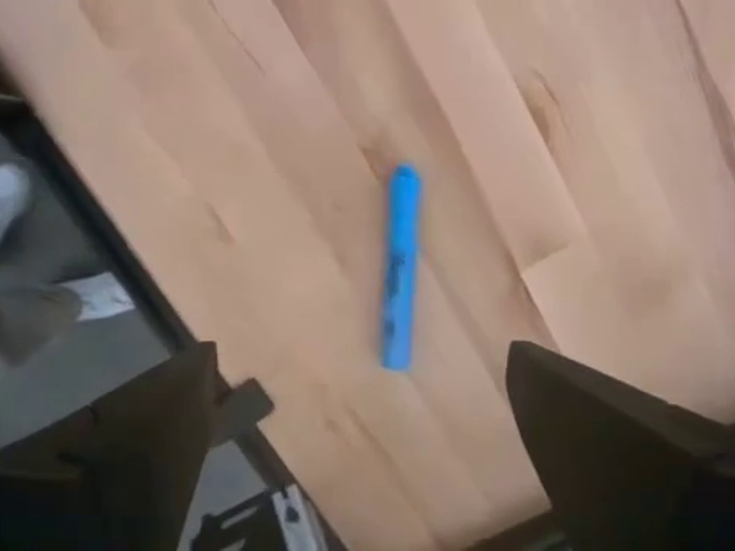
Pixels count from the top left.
In camera coordinates, the spot at column 498, row 110 has a depth of 29 cm.
In camera coordinates, the spot at column 695, row 218 has a depth of 31 cm.
The distance between the lens and the spot at column 435, row 339 is 32 cm.
The camera sees the spot at column 712, row 277 at a depth of 32 cm.
In this image, the depth of the spot at column 559, row 222 is roughly 31 cm.
